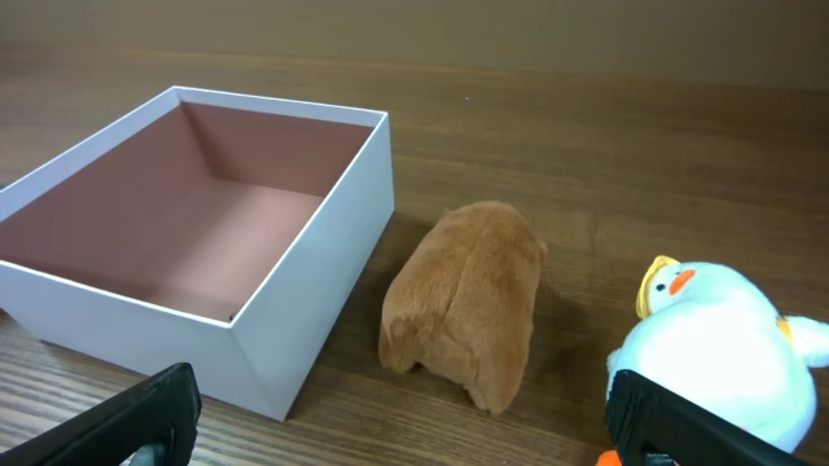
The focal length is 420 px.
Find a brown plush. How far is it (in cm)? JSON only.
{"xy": [456, 328], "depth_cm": 19.7}
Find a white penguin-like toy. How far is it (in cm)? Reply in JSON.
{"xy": [729, 354], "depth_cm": 16.6}
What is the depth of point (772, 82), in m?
0.513
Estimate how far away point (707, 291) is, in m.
0.195
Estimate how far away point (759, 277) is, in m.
0.296
